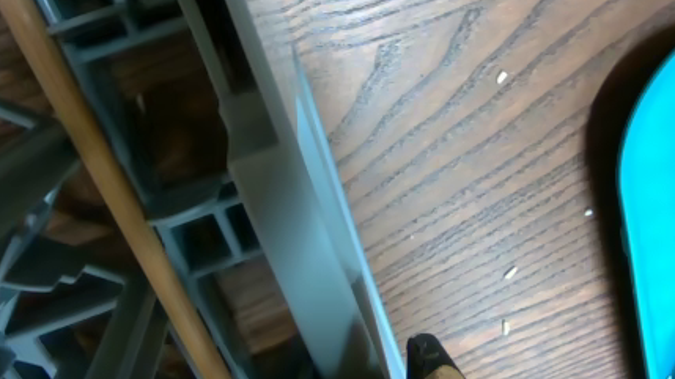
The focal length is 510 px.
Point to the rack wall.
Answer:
(285, 206)

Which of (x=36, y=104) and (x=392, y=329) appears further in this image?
(x=392, y=329)

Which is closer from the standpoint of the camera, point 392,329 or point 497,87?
point 497,87

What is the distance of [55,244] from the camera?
17.4 cm

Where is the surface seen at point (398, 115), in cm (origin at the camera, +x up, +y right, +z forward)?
(2.5, 2.1, 17.4)

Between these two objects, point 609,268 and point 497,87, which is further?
point 609,268

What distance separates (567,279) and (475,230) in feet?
0.164

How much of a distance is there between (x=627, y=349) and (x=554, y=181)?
9.8 cm

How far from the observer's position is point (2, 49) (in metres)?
0.150

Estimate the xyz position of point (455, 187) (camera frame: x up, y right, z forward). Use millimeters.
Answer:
(1, 44, 186)

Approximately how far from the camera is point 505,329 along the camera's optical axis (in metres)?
0.213

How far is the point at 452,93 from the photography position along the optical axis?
0.173 m

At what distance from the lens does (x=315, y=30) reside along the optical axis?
16.0cm

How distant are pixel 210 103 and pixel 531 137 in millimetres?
113

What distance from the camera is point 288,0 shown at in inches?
6.13

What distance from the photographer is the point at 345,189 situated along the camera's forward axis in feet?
0.593

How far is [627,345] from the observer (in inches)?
8.92

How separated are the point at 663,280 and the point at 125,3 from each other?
0.228 metres
